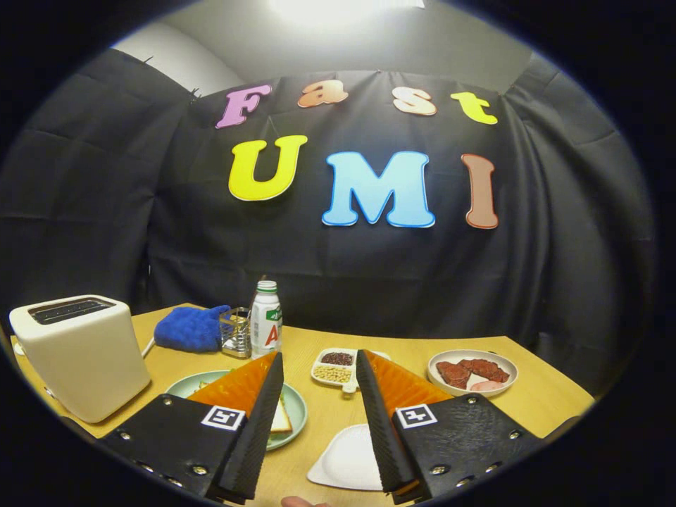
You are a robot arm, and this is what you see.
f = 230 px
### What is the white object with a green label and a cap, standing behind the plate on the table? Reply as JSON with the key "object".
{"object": "bottle"}

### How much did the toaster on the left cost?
The photo doesn't show what the toaster cost, so I can't tell.

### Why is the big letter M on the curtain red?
The letter M is actually blue, not red.

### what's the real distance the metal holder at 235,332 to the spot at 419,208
About 63.9 cm, straight-line.

